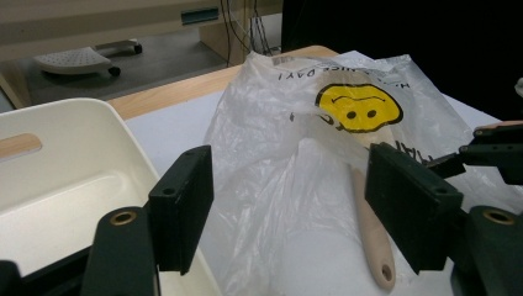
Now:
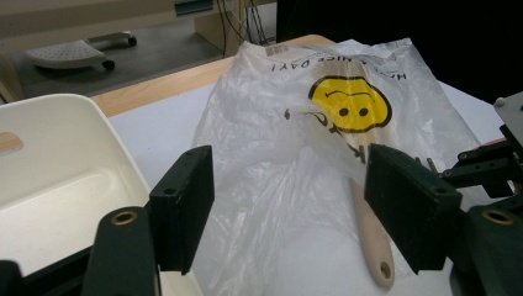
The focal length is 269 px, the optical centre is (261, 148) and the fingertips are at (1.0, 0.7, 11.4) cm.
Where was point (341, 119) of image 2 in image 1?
[348, 121]
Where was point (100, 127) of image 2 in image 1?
[116, 130]
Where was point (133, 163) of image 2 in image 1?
[150, 164]
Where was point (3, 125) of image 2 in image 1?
[24, 126]
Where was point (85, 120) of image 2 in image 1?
[101, 123]
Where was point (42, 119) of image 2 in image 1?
[61, 121]
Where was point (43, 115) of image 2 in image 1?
[62, 118]
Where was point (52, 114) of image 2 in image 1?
[70, 117]
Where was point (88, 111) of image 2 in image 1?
[105, 115]
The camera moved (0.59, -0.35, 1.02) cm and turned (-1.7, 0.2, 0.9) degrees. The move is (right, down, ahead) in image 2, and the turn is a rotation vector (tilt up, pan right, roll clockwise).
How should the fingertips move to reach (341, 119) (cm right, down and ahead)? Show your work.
Same point in image 1: (348, 121)
Lens distortion: small
With the camera's turn undone = (348, 121) rotated by (1.7, -0.2, -0.9) degrees = (347, 112)
Shift in y = 112 - 119 = -7 px, too small to triangulate
Depth ≈ 34.8 cm
Right of the camera = (x - centre x) · depth / focal length = (341 - 261) · 34.8 / 269 = 10.3 cm
Down from the camera = (y - centre y) · depth / focal length = (119 - 148) · 34.8 / 269 = -3.8 cm
From the fingertips = (right, down, depth) - fingertips = (10.3, -3.8, 34.8) - (1.0, 0.7, 11.4) = (9.3, -4.5, 23.4) cm
Is that point where the fingertips would close? no
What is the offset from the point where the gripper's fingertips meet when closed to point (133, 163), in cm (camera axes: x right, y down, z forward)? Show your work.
Same point in image 1: (150, 164)
Lens distortion: small
With the camera's turn undone = (150, 164) rotated by (1.7, -0.2, -0.9) degrees = (149, 158)
Shift in x = 149 - 133 = 16 px
Pixels from centre = 149 - 261 = -112 px
Depth = (focal length · move right - pixels from centre · move ahead) / shift = (269 · 0.59 - (-112) · 1.02) / 16 = (158.71 - (-114.24)) / 16 = 272.95 / 16 = 17.1 cm
Right of the camera = (x - centre x) · depth / focal length = (133 - 261) · 17.1 / 269 = -8.1 cm
Down from the camera = (y - centre y) · depth / focal length = (163 - 148) · 17.1 / 269 = 1.0 cm
From the fingertips = (right, down, depth) - fingertips = (-8.1, 1.0, 17.1) - (1.0, 0.7, 11.4) = (-9.1, 0.3, 5.7) cm
Is that point where the fingertips would close? no
